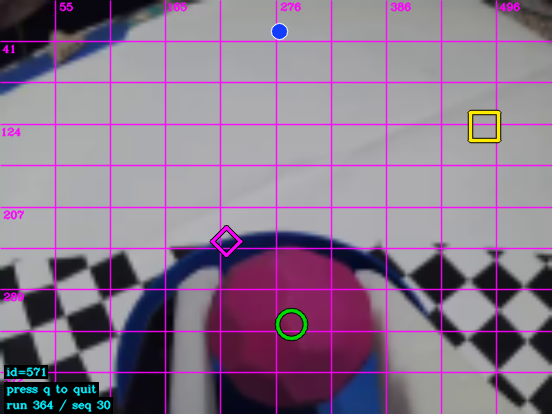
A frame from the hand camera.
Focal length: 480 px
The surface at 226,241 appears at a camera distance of 163 mm.
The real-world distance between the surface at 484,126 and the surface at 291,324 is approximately 234 mm.
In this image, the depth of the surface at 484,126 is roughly 275 mm.
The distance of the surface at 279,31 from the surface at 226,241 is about 246 mm.
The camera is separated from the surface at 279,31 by 357 mm.
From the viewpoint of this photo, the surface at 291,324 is 82 mm away.
